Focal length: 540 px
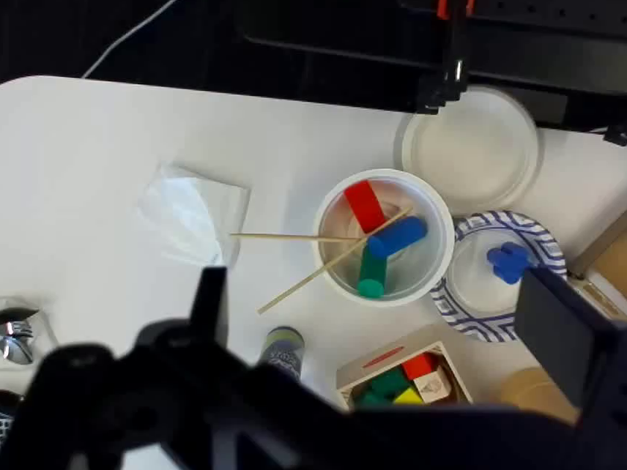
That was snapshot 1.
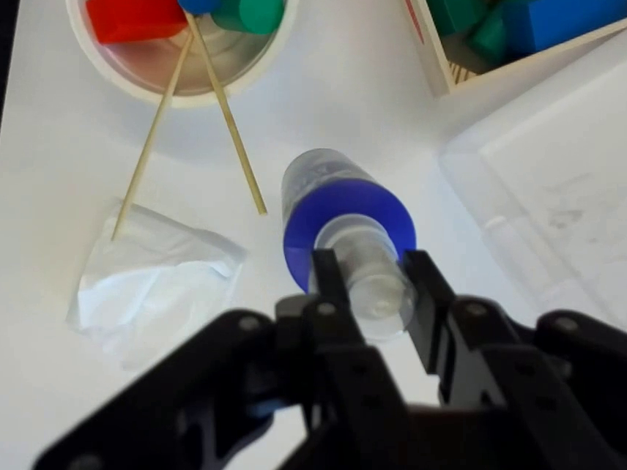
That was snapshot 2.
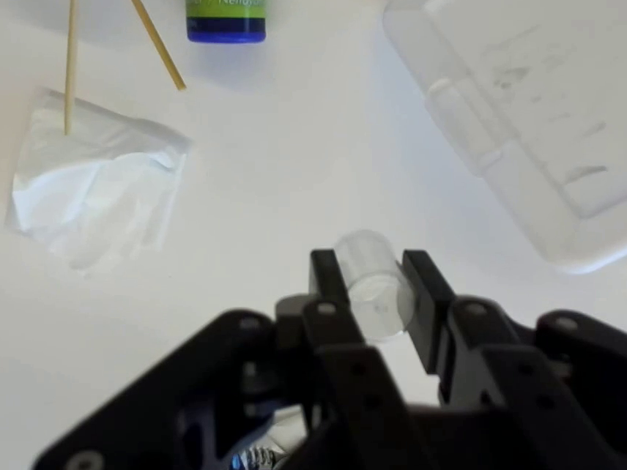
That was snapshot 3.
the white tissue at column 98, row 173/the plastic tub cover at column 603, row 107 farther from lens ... the white tissue
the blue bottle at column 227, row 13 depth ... 31.1 cm
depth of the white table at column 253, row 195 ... 40.2 cm
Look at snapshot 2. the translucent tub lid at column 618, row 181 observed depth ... 38.1 cm
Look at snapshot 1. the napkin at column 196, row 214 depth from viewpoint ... 63.7 cm
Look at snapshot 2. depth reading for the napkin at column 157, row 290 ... 40.6 cm
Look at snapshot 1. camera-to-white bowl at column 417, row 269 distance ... 61.9 cm
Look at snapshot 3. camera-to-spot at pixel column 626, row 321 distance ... 44.3 cm
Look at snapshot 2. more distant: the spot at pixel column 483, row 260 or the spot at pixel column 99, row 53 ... the spot at pixel column 483, row 260
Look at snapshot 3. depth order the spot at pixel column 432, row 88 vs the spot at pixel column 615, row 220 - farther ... the spot at pixel column 432, row 88
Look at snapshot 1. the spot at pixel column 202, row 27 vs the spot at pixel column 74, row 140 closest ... the spot at pixel column 74, row 140
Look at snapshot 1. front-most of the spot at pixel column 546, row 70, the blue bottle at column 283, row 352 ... the spot at pixel column 546, row 70
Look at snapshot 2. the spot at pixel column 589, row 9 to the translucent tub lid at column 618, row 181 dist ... 11.8 cm
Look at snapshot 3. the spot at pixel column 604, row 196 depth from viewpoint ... 29.1 cm
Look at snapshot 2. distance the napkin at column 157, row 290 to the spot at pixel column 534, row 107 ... 30.1 cm
